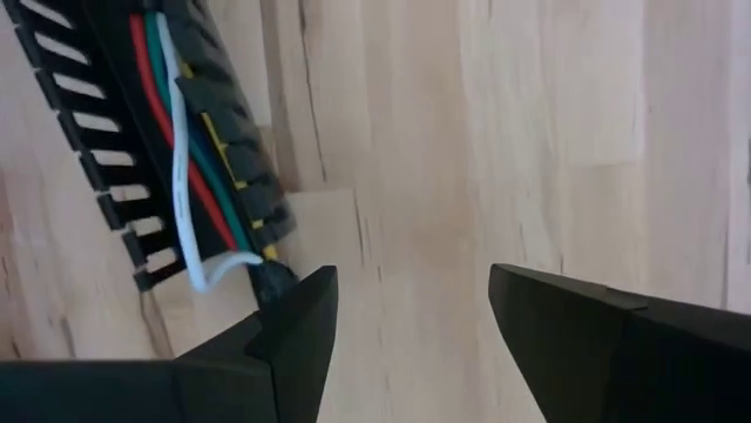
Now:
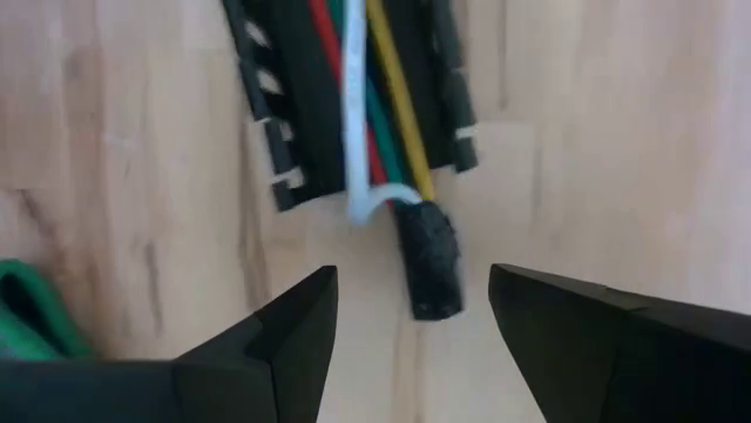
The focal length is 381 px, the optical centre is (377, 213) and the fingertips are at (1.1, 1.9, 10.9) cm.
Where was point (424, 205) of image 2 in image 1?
[266, 263]
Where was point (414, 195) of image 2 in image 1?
[257, 258]
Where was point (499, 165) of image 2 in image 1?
[327, 219]
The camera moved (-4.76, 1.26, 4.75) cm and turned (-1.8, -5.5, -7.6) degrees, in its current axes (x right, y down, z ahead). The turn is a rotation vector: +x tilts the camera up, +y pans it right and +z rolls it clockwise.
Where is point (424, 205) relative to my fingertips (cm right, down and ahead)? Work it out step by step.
Match in image 1: (266, 263)
Lens distortion: small
Corrected for the turn = (266, 263) rotated by (1.8, 5.5, 7.6) degrees = (300, 238)
Parallax in x = 300 - 424 = -124 px
Pixels from centre = 300 - 377 = -77 px
Depth = (focal length · move right - pixels from centre · move ahead) / parallax = (381 · (-4.76) - (-77) · 4.75) / (-124) = (-1813.56 - (-365.75)) / (-124) = -1447.81 / (-124) = 11.7 cm
Right of the camera = (x - centre x) · depth / focal length = (424 - 377) · 11.7 / 381 = 1.4 cm
Down from the camera = (y - centre y) · depth / focal length = (205 - 213) · 11.7 / 381 = -0.2 cm
From the fingertips = (right, down, depth) - fingertips = (1.4, -0.2, 11.7) - (1.1, 1.9, 10.9) = (0.3, -2.1, 0.8) cm
Would closing now pinch that exact spot? maybe
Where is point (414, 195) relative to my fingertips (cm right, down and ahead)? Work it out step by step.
Match in image 1: (257, 258)
Lens distortion: small
Corrected for the turn = (257, 258) rotated by (1.8, 5.5, 7.6) degrees = (292, 232)
Parallax in x = 292 - 414 = -122 px
Pixels from centre = 292 - 377 = -85 px
Depth = (focal length · move right - pixels from centre · move ahead) / parallax = (381 · (-4.76) - (-85) · 4.75) / (-122) = (-1813.56 - (-403.75)) / (-122) = -1409.81 / (-122) = 11.6 cm
Right of the camera = (x - centre x) · depth / focal length = (414 - 377) · 11.6 / 381 = 1.1 cm
Down from the camera = (y - centre y) · depth / focal length = (195 - 213) · 11.6 / 381 = -0.5 cm
From the fingertips = (right, down, depth) - fingertips = (1.1, -0.5, 11.6) - (1.1, 1.9, 10.9) = (0.0, -2.4, 0.7) cm
Would closing now pinch that exact spot? no
